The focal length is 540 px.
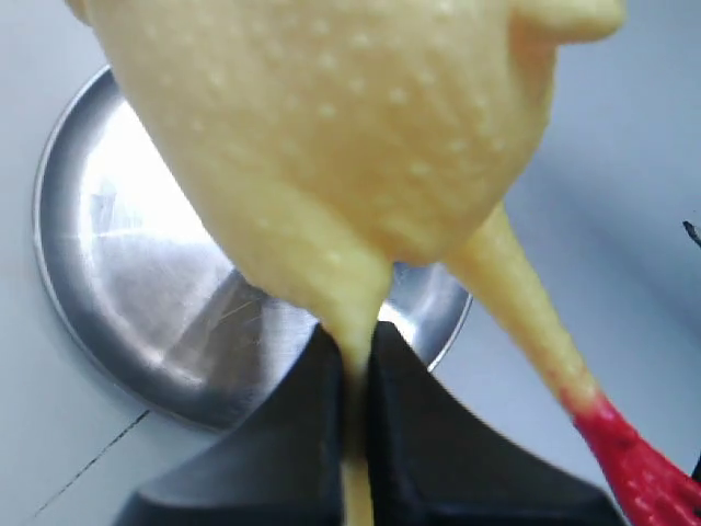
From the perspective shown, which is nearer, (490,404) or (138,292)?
(138,292)

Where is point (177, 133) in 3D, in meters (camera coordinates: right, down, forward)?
(-0.030, -0.018, 0.094)

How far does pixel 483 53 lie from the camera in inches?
3.11

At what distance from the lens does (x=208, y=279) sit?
0.994ft

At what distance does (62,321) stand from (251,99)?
0.747 feet

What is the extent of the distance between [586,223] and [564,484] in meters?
0.379

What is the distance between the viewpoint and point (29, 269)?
0.917 ft

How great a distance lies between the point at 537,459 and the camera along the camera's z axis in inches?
2.59

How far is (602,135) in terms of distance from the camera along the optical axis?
43.5cm

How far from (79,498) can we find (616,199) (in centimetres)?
40.0

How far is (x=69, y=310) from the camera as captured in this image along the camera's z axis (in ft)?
0.886

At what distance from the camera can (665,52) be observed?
1.609ft

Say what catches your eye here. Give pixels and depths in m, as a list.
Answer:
- plate (133,275): 0.291 m

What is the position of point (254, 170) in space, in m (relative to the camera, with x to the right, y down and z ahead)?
(-0.016, -0.012, 0.093)

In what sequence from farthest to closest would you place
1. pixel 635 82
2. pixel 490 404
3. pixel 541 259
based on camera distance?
pixel 635 82, pixel 541 259, pixel 490 404

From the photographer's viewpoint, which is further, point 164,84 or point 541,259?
point 541,259

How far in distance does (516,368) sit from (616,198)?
0.166 meters

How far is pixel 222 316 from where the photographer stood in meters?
0.300
